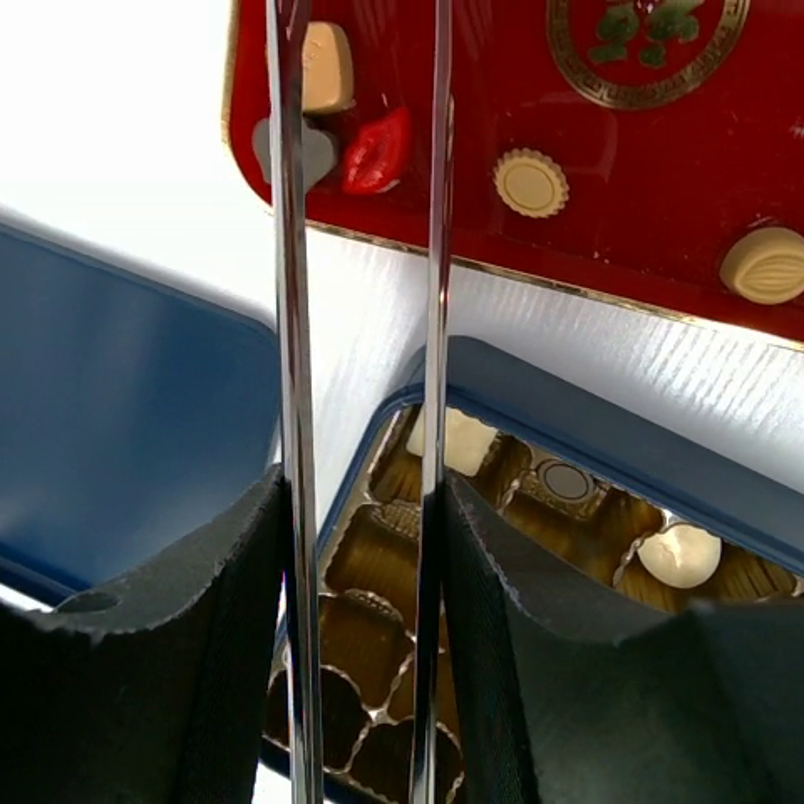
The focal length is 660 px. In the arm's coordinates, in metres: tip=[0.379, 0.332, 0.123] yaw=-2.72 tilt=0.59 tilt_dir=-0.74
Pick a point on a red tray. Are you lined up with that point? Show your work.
Red tray: at (771, 118)
Where the gripper would land: (404, 413)
Offset right in the image ≈ 0.096 m
Offset up in the image ≈ 0.082 m
Image right, in the arm's axes = (cos(yaw), sin(yaw)) = (cos(-2.72), sin(-2.72)) = (-0.912, -0.409)
Image up, in the arm's axes = (-sin(yaw), cos(yaw)) = (0.409, -0.912)
Move = offset right * image right + offset up * image up = 0.096 * (-0.912, -0.409) + 0.082 * (0.409, -0.912) = (-0.054, -0.114) m
Goal = tip + move = (0.379, 0.332) + (-0.054, -0.114) = (0.325, 0.218) m
Distance to move = sqrt((-0.054)^2 + (-0.114)^2) = 0.126 m
Lined up (within 0.02 m)? 0.126 >= 0.02, so no
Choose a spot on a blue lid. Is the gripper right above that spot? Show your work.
Blue lid: at (87, 409)
Where the gripper would land: (404, 413)
Offset right in the image ≈ -0.158 m
Offset up in the image ≈ -0.035 m
Image right, in the arm's axes = (cos(yaw), sin(yaw)) = (cos(-2.72), sin(-2.72)) = (-0.912, -0.409)
Image up, in the arm's axes = (-sin(yaw), cos(yaw)) = (0.409, -0.912)
Move = offset right * image right + offset up * image up = -0.158 * (-0.912, -0.409) + (-0.035) * (0.409, -0.912) = (0.130, 0.097) m
Goal = tip + move = (0.379, 0.332) + (0.130, 0.097) = (0.509, 0.429) m
Distance to move = sqrt(0.130^2 + 0.097^2) = 0.162 m
Lined up (within 0.02 m)? 0.162 >= 0.02, so no
